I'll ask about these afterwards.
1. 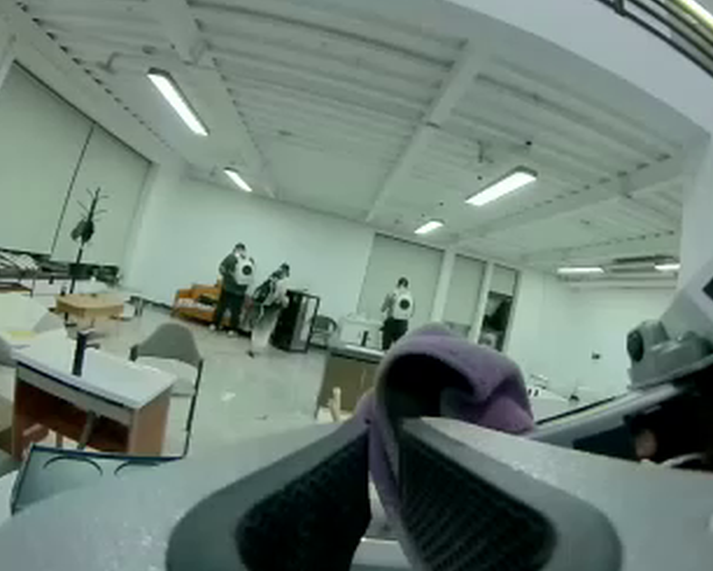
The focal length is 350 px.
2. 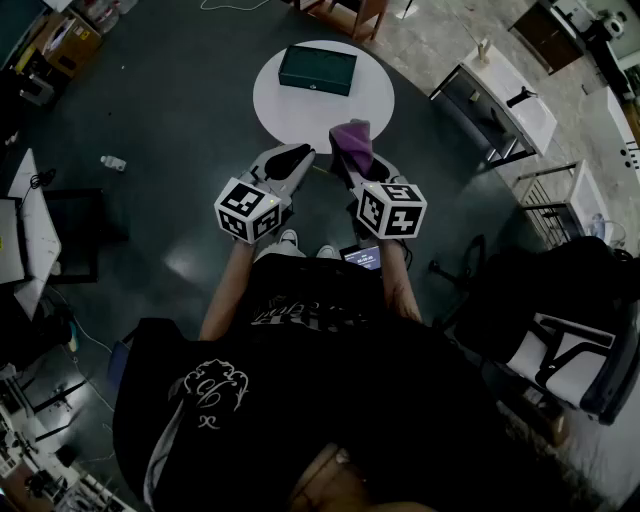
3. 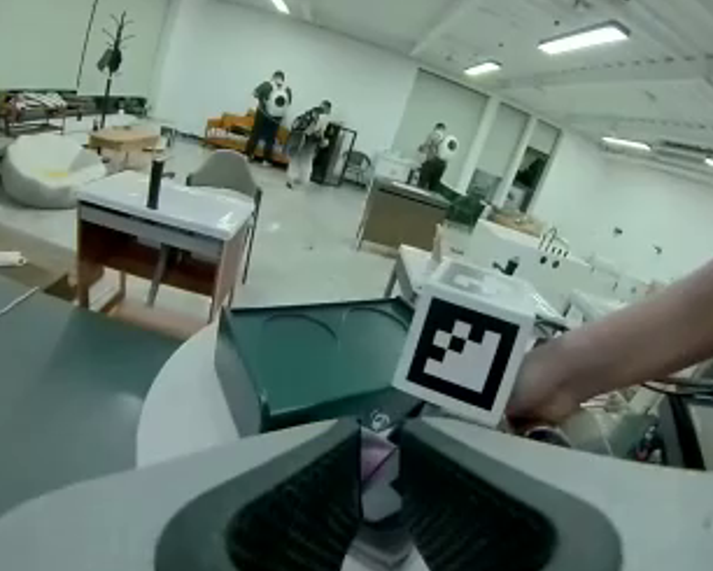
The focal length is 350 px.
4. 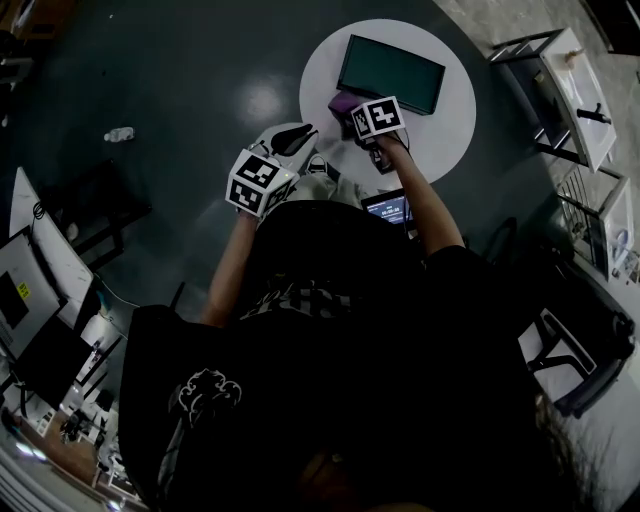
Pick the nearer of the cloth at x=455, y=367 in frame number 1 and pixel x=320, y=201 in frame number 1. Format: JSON {"result": "cloth at x=455, y=367 in frame number 1"}
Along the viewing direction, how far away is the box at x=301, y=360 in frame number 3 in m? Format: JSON {"result_m": 0.34}
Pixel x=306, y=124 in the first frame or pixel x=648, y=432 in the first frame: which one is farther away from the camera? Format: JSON {"result": "pixel x=306, y=124 in the first frame"}
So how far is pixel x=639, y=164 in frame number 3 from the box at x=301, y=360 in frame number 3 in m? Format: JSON {"result_m": 6.15}
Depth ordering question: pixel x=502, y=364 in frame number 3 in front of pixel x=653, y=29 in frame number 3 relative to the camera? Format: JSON {"result": true}
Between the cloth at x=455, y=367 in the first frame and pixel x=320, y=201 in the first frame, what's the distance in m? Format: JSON {"result_m": 5.23}
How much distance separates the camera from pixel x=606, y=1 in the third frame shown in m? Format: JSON {"result_m": 1.83}
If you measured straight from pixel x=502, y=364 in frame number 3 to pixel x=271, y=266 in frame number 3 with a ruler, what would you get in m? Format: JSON {"result_m": 2.64}
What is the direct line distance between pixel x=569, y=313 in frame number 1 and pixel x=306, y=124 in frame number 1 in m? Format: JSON {"result_m": 4.36}
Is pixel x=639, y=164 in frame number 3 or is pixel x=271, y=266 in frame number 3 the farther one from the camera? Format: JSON {"result": "pixel x=639, y=164 in frame number 3"}
